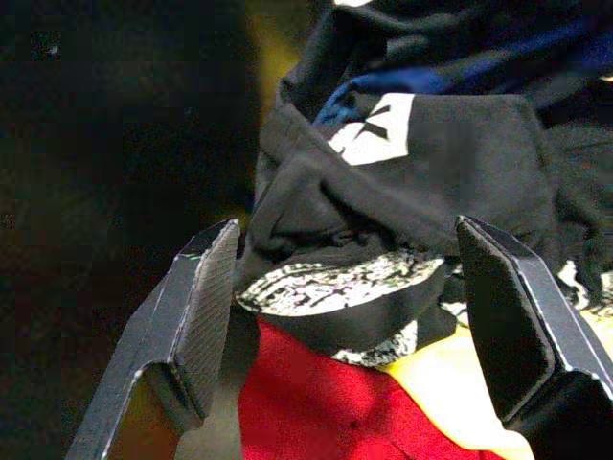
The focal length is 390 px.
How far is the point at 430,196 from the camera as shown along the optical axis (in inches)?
6.51

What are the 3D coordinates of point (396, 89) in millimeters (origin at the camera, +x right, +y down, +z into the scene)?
(49, -77, 214)

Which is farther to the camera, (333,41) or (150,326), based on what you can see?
(333,41)

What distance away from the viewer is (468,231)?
0.102 meters

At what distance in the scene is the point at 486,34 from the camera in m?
0.196

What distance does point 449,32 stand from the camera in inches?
7.95

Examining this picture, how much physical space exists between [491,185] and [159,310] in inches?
5.58

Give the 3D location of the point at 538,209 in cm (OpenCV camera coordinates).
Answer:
(10.1, -0.8, 16.8)

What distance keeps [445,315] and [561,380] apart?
123 millimetres

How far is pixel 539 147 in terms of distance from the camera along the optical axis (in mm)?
168

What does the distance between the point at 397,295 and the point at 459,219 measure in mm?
68

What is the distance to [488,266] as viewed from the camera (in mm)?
89

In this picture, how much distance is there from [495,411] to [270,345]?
0.518 feet

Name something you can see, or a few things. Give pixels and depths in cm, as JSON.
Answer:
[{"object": "black printed shirt", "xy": [412, 182], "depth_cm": 17.0}]

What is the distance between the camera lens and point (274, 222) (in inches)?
7.04

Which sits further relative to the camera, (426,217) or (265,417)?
(265,417)

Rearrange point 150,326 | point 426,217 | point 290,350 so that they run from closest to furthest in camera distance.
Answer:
point 150,326, point 426,217, point 290,350

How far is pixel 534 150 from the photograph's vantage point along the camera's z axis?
169 mm
